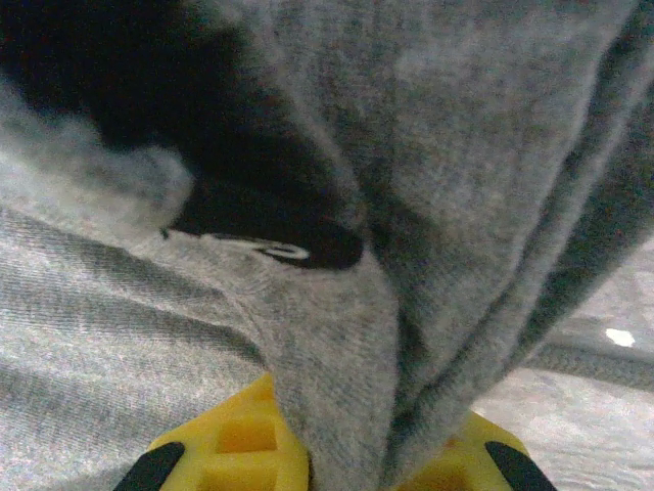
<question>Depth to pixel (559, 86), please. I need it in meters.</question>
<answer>0.073 m</answer>
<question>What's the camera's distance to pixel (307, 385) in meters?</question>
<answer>0.065 m</answer>
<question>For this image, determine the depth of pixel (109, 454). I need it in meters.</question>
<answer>0.127 m</answer>
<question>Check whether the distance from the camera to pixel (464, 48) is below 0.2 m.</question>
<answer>Yes</answer>
